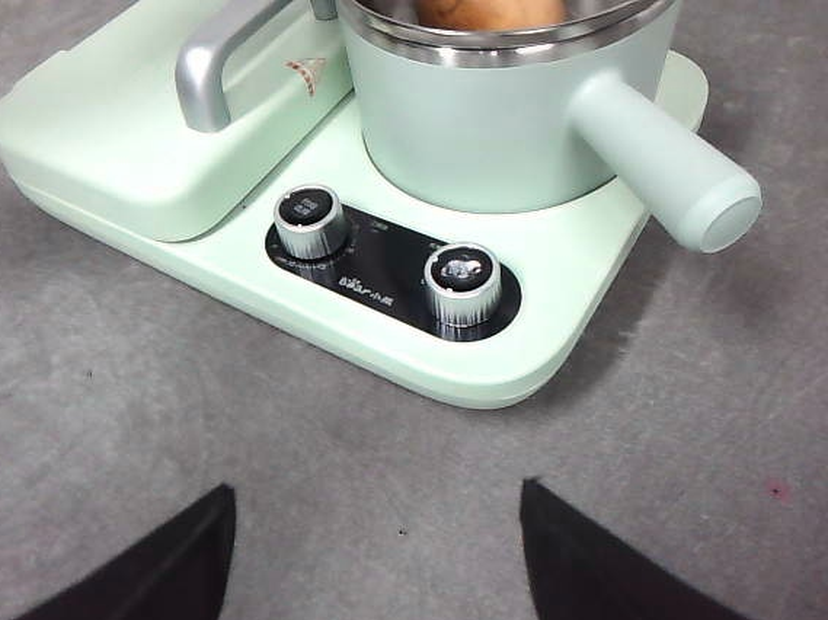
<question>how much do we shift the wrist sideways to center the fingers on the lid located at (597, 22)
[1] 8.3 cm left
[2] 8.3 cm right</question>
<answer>[2] 8.3 cm right</answer>
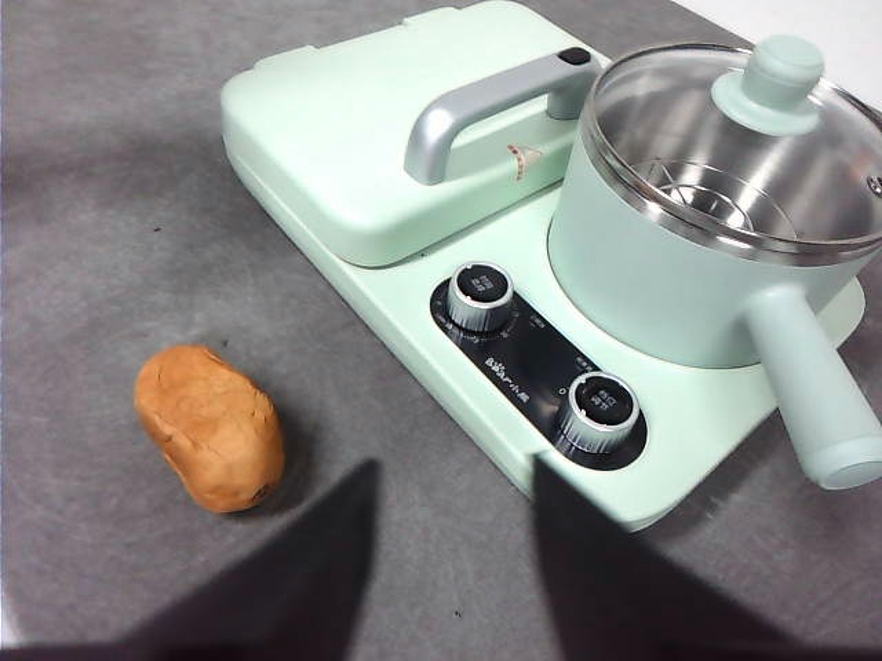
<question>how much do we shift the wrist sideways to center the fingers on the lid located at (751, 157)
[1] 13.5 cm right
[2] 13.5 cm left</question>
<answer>[1] 13.5 cm right</answer>
